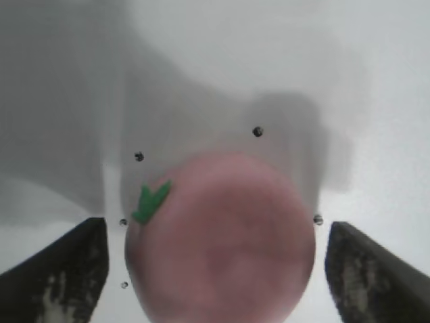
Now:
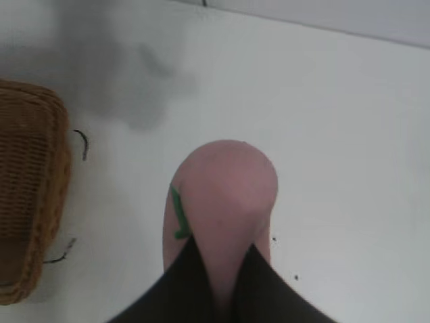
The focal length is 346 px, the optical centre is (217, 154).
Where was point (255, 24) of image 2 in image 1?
out of view
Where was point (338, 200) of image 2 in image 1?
out of view
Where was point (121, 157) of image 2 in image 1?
out of view
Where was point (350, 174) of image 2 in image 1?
out of view
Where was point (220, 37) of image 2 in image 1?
out of view
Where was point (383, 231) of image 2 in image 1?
out of view
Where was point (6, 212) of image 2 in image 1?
out of view
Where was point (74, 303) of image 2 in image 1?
out of view
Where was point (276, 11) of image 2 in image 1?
out of view
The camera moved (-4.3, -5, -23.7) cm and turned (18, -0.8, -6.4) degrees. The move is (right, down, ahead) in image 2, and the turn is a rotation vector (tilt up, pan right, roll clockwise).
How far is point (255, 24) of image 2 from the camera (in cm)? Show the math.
Match in image 1: out of view, so can't triangulate
Estimated depth ≈ 39.5 cm
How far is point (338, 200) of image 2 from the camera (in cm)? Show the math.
Match in image 1: out of view, so can't triangulate
Estimated depth ≈ 37.5 cm
